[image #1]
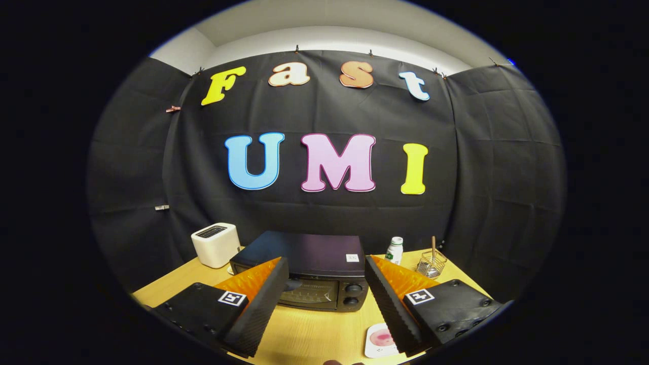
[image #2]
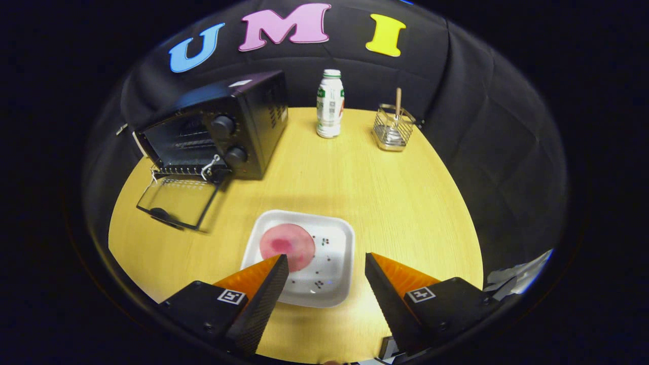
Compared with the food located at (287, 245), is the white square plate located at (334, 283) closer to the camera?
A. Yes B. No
A.
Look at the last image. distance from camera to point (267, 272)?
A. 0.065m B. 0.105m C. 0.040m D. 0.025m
B.
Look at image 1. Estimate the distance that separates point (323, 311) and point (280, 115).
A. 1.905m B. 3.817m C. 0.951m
C.
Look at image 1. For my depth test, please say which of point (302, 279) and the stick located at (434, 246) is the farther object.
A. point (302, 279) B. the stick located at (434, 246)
B.
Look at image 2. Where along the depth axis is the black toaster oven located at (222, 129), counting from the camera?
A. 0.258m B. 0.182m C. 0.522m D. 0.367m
B.
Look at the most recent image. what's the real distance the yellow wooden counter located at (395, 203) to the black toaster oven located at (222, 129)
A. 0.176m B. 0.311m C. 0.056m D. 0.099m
B.
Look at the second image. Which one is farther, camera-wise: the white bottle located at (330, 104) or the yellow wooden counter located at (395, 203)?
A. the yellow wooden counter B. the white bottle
B.
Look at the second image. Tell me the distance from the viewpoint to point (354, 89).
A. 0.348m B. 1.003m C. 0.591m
C.
